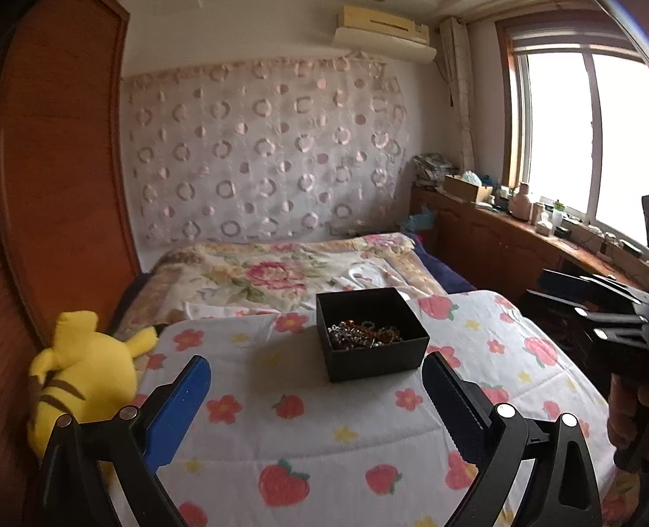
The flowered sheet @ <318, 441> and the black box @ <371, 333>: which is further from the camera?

My answer is the black box.

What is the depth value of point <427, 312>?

Maybe 444 millimeters.

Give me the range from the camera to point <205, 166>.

About 1788 millimeters from the camera.

